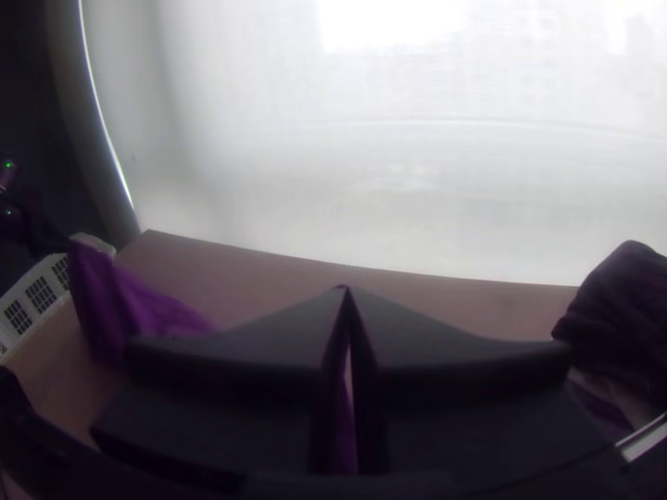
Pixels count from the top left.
The picture puts the spot at x=381, y=117 at a depth of five hundred seven millimetres.
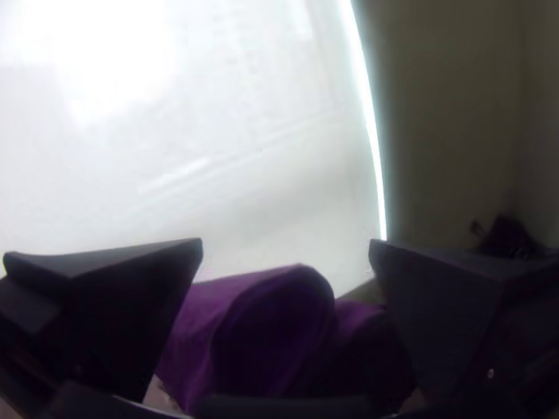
The picture puts the spot at x=292, y=206 at a depth of six hundred fifty-seven millimetres.
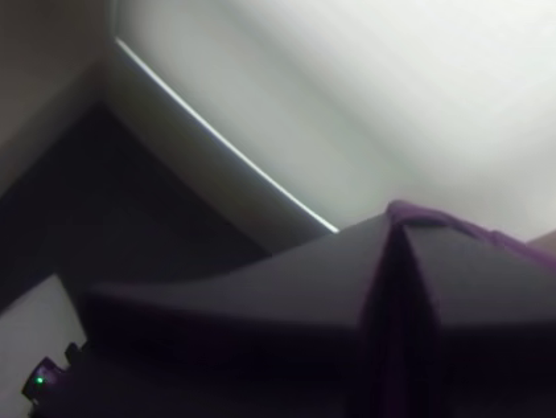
The picture puts the spot at x=317, y=80 at a depth of one thousand fifteen millimetres.
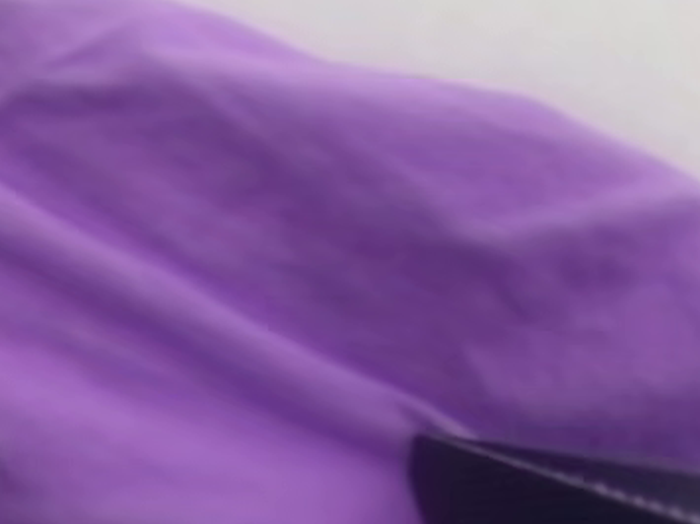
The picture puts the spot at x=549, y=73 at a depth of one hundred twenty-five millimetres.
